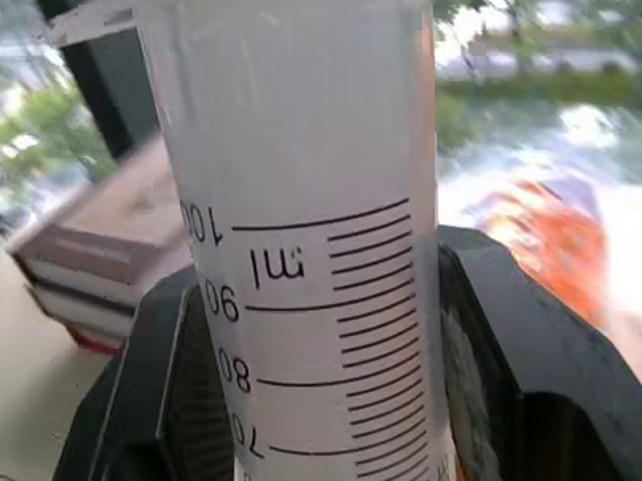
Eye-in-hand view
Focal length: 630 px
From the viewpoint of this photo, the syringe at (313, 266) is 73mm away.
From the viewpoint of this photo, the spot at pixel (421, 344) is 83mm away.
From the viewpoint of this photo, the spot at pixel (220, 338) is 80mm away.
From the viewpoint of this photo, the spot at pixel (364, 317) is 76mm away.
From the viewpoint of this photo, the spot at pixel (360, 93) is 69mm away.
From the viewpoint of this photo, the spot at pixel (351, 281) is 74mm away.
